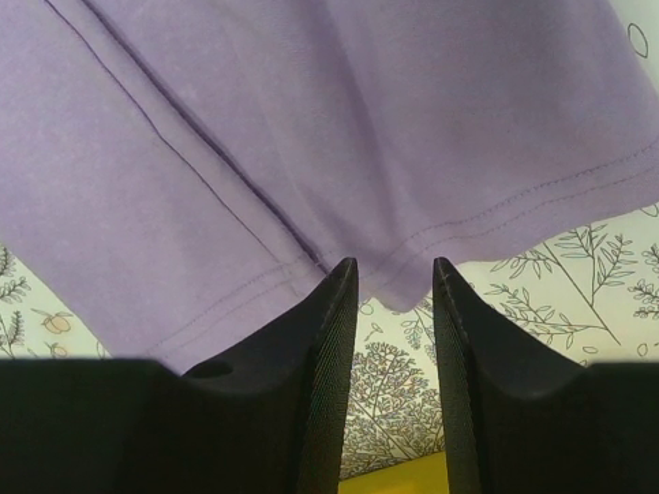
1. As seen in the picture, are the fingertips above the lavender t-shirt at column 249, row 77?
No.
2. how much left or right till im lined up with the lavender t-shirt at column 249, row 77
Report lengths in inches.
I need to move sideways to line up with the lavender t-shirt, and the move is 1.9 inches left.
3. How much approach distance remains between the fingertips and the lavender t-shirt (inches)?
The forward offset of the lavender t-shirt from the gripper's fingertips along the approach axis is 2.3 inches.
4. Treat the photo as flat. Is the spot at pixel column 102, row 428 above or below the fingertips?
In the photo, the spot at pixel column 102, row 428 is below the fingertips.
